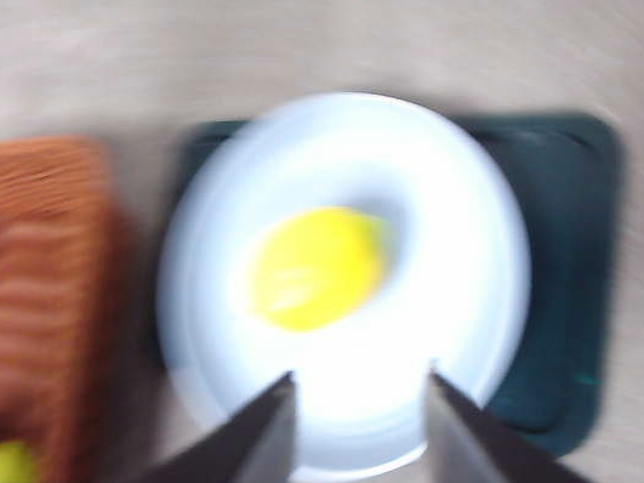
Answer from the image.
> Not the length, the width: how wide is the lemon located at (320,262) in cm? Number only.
6.3
